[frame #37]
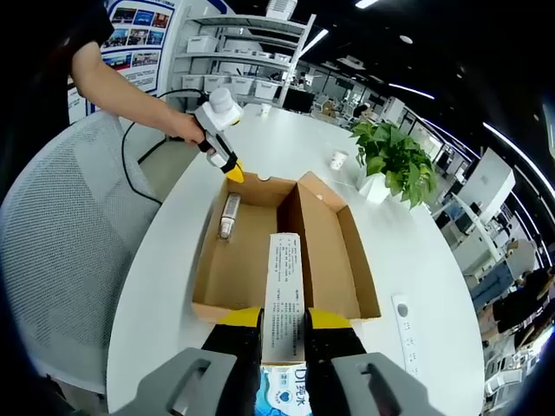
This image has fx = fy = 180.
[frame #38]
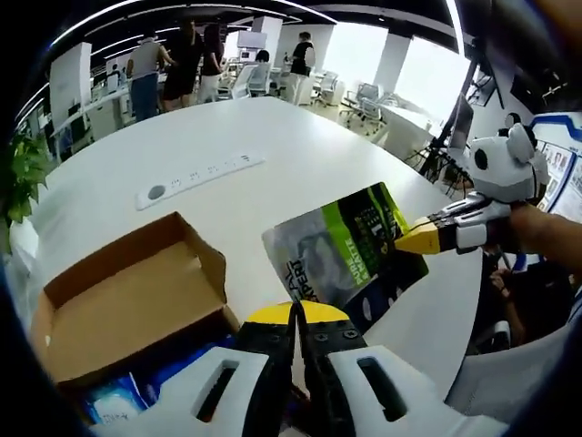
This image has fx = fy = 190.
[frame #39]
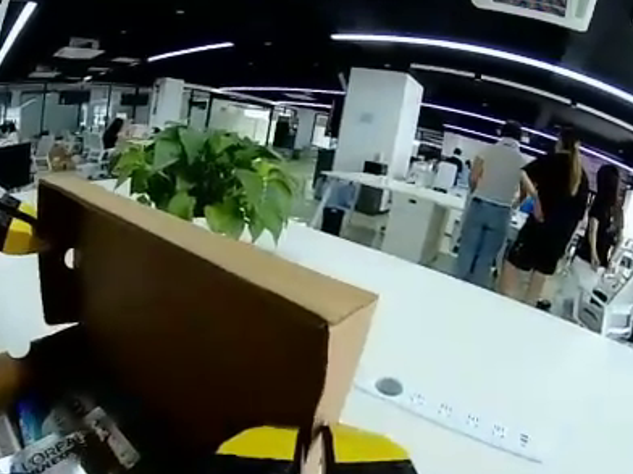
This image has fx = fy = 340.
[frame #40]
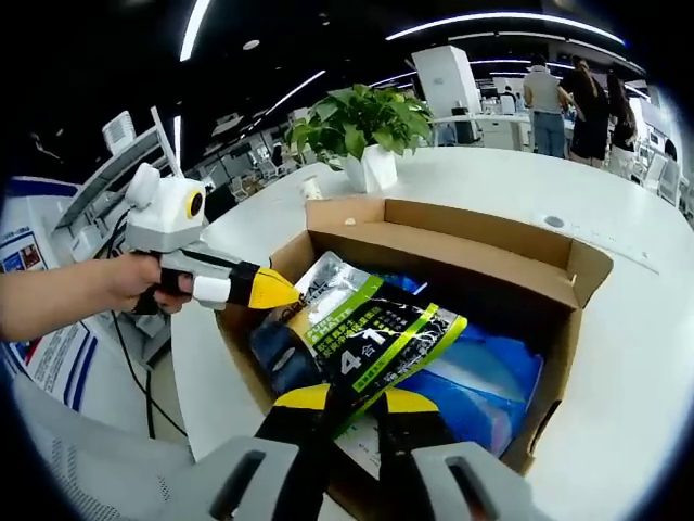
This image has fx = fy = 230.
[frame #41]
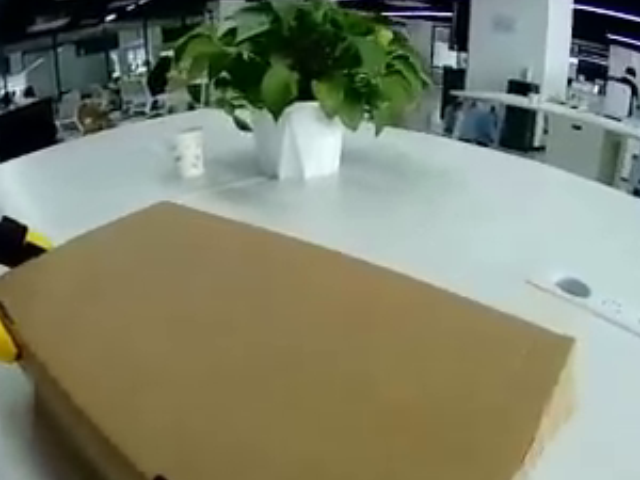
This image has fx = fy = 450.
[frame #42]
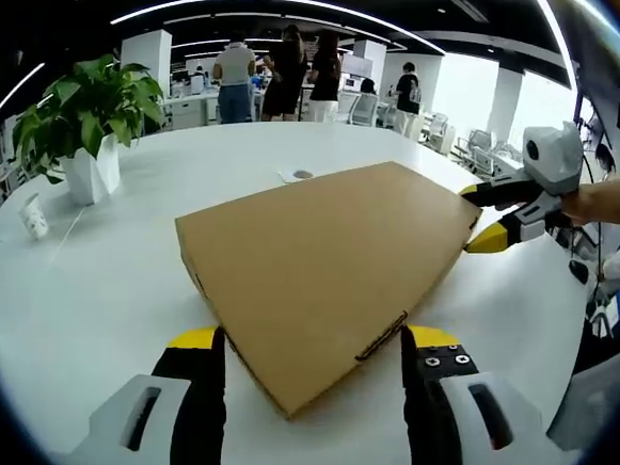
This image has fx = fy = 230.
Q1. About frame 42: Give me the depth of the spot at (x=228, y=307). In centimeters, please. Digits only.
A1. 10.2

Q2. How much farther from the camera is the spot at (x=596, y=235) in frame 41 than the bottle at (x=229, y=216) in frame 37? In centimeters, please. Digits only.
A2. 19.0

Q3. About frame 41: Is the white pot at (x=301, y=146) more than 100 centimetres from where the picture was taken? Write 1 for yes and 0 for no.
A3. 0

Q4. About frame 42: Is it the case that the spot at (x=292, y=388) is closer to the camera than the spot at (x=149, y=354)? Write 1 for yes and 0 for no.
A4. 1

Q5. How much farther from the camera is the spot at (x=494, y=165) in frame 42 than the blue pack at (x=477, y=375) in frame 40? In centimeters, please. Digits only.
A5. 240.4

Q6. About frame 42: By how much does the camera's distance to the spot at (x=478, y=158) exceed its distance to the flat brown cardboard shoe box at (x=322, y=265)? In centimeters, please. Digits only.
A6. 255.5

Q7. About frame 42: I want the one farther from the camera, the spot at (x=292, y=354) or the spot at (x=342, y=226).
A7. spot at (x=342, y=226)

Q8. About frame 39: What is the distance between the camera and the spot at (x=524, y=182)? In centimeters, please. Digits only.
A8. 212.3

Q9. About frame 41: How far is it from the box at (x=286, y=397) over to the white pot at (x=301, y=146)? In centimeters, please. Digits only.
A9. 59.0

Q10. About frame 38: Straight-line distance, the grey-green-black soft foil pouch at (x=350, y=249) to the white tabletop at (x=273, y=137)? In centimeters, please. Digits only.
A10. 46.1

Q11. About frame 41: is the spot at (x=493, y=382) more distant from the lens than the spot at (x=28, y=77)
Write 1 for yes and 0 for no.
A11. 0

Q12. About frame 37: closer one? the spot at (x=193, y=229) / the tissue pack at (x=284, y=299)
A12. tissue pack at (x=284, y=299)

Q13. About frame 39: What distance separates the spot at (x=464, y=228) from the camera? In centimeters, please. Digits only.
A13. 258.1

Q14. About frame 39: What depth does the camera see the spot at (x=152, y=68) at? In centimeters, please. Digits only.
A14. 575.7

